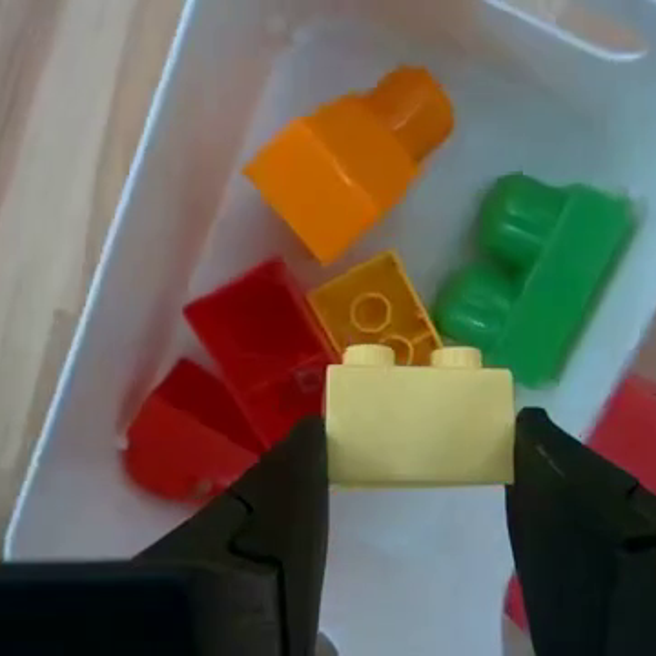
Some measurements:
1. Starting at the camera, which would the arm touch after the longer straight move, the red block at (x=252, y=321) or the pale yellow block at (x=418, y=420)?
the red block
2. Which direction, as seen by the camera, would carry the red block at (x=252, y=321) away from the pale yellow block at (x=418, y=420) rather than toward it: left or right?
left
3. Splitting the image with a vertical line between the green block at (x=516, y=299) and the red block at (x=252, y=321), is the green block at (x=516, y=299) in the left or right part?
right
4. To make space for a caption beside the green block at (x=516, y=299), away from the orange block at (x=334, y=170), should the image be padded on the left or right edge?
right
